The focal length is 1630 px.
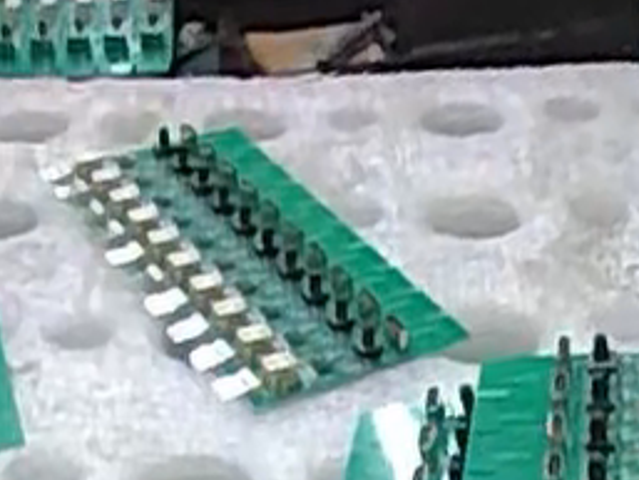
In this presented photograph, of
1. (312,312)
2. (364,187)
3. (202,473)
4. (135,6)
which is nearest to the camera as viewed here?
(202,473)

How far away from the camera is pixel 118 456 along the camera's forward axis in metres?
0.379

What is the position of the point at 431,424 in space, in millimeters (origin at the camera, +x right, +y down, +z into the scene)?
(24, 40, 357)

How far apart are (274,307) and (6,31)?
24.2 centimetres

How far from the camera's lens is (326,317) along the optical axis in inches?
16.63

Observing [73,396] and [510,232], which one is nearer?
[73,396]

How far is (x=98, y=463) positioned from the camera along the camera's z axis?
37.7cm

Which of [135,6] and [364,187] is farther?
[135,6]

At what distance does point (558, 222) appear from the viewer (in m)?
0.466

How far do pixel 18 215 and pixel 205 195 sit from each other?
0.183 ft

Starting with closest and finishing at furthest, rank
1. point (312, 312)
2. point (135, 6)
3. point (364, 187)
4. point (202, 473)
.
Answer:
point (202, 473) < point (312, 312) < point (364, 187) < point (135, 6)

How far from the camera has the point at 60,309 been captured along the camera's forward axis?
0.432 m

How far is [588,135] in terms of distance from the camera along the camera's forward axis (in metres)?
0.508

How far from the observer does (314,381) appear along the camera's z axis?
1.306 ft

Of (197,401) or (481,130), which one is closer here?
(197,401)

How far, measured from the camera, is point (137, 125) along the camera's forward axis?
1.729 feet

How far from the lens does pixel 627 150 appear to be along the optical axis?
498mm

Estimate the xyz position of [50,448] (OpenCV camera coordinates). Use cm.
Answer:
(-6.3, 4.9, 38.1)

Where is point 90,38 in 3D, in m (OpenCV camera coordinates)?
(-0.087, -0.076, 0.622)

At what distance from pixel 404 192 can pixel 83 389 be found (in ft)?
0.433

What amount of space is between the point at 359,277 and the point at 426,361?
0.042 meters

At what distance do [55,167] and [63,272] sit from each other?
6.4 centimetres

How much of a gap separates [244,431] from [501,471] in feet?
0.240
